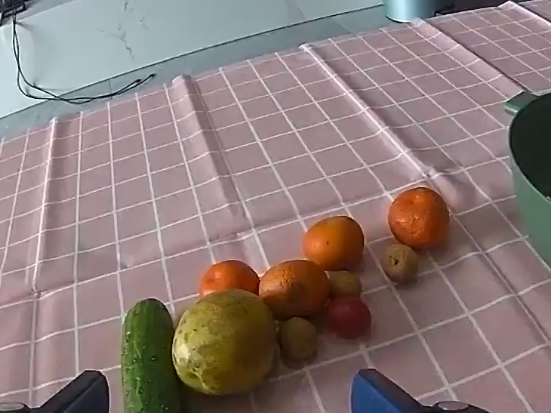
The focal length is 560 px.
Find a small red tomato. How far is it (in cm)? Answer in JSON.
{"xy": [349, 317], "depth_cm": 35.3}
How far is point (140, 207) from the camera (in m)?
0.52
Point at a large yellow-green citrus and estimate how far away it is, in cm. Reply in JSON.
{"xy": [224, 352], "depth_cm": 31.4}
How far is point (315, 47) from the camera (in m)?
0.71
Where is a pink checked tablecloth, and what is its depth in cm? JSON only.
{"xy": [45, 226], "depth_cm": 53.1}
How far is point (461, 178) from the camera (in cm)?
45.4
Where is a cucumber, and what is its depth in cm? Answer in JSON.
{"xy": [155, 400], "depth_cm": 31.8}
